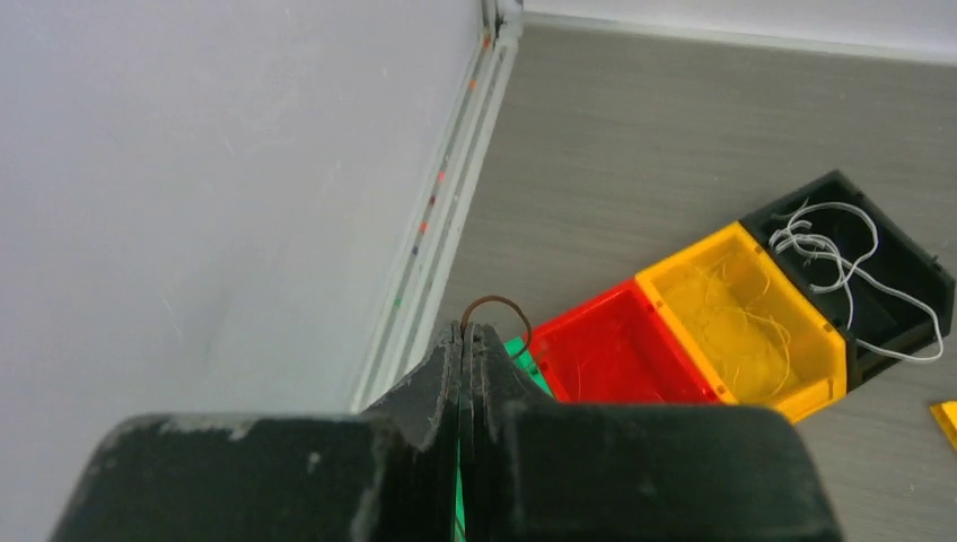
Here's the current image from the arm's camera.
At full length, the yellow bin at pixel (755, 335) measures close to 18 centimeters.
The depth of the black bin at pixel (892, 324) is 49 centimeters.
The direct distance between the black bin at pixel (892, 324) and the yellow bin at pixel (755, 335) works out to 13 centimeters.
